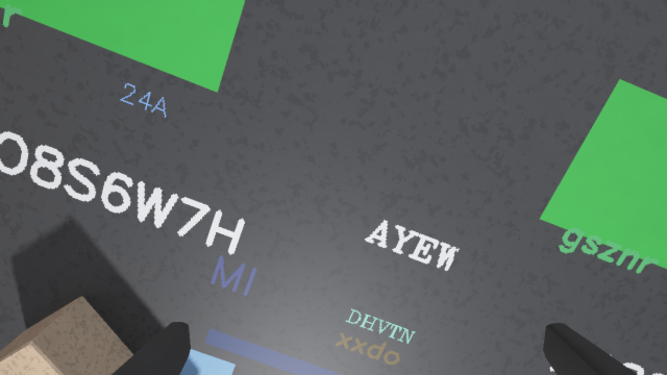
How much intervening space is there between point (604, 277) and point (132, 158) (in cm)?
20.4

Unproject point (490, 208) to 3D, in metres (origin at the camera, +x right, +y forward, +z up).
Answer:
(0.064, 0.174, -0.009)

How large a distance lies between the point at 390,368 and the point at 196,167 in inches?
4.99

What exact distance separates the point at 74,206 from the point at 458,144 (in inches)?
6.36

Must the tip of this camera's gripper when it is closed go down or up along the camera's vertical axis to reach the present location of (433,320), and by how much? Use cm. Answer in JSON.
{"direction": "down", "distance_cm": 2.5}

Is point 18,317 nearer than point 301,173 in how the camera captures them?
No

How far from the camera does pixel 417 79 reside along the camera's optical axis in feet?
0.527

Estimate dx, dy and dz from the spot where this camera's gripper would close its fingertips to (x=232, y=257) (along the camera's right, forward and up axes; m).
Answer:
(-0.051, 0.089, 0.003)

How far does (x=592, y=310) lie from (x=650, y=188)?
5.8cm

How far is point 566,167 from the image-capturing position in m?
0.168

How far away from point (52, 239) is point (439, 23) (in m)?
0.183

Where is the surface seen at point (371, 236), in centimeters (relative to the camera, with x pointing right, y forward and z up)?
(1.6, 18.0, -2.1)

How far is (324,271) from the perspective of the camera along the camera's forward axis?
185mm

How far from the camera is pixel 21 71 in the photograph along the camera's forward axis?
0.541ft

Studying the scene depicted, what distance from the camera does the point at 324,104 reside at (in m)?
0.165

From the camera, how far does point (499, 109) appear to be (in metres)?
0.163

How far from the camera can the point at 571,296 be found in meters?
0.184

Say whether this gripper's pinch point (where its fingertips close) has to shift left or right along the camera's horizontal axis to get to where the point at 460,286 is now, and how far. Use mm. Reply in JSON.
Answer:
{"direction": "right", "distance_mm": 48}

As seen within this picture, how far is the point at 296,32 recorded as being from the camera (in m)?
0.157

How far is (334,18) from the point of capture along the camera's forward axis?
15.5cm

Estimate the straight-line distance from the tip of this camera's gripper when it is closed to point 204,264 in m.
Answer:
0.110

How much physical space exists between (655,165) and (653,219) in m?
0.023

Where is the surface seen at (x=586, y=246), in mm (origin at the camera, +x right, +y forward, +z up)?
(106, 178, -25)
